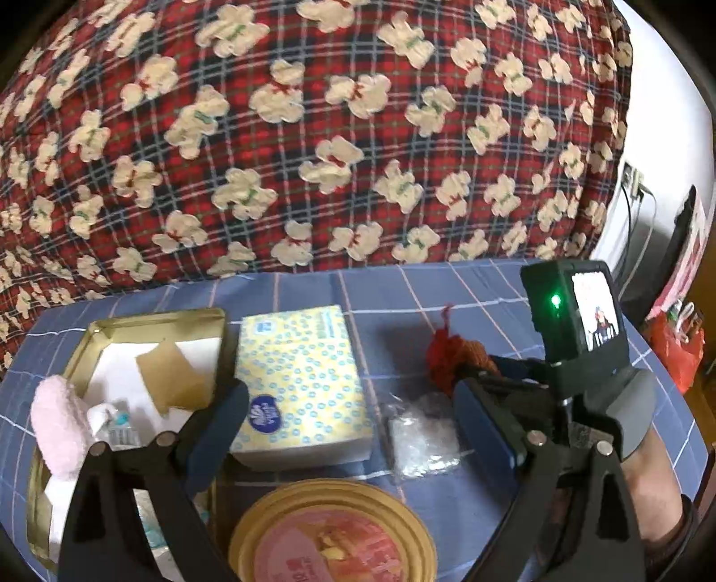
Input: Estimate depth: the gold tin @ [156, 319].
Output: From where the picture was taken, the gold tin @ [156, 319] is about 24.2 cm away.
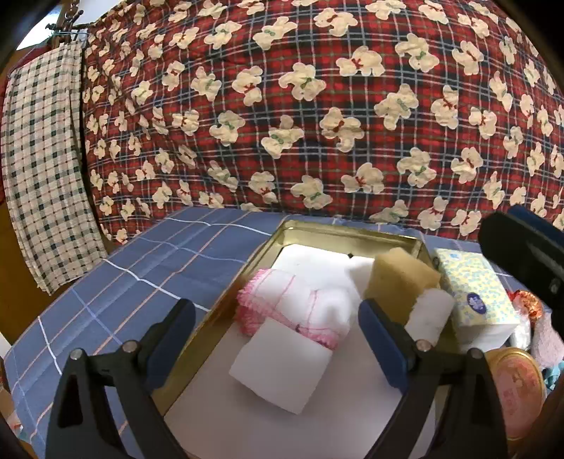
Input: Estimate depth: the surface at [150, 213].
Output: From where the picture was taken, the surface at [150, 213] is about 58.7 cm away.
